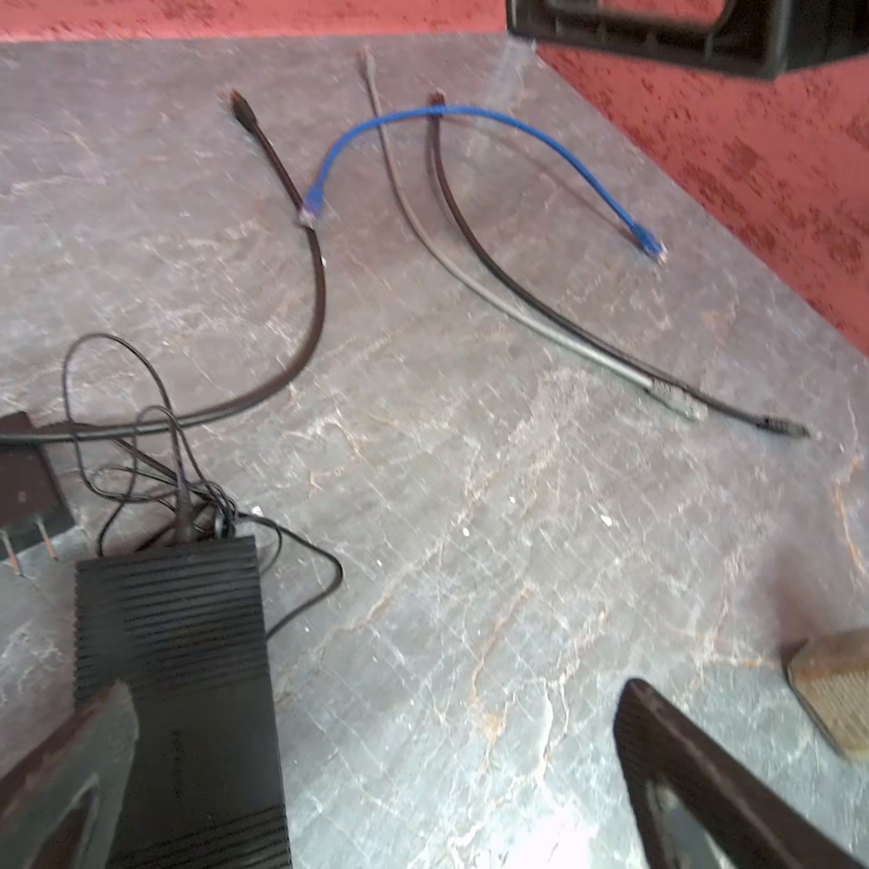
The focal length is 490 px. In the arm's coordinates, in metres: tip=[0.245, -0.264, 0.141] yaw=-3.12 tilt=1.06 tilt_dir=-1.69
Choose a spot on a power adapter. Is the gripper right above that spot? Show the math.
Power adapter: pixel (9, 502)
Where the gripper would land: (292, 748)
Error right in the image ~ -0.123 m
Error up in the image ~ 0.081 m
Image right, in the arm's axes = (cos(yaw), sin(yaw)) = (cos(-3.12), sin(-3.12)) = (-1.000, -0.022)
Image up, in the arm's axes = (-sin(yaw), cos(yaw)) = (0.022, -1.000)
Move = error right * image right + error up * image up = -0.123 * (-1.000, -0.022) + 0.081 * (0.022, -1.000) = (0.125, -0.078) m
Target = tip + move = (0.245, -0.264) + (0.125, -0.078) = (0.370, -0.342) m
Length of the move = sqrt(0.125**2 + (-0.078)**2) = 0.147 m
Lined up (within 0.02 m)? 0.147 >= 0.02, so no
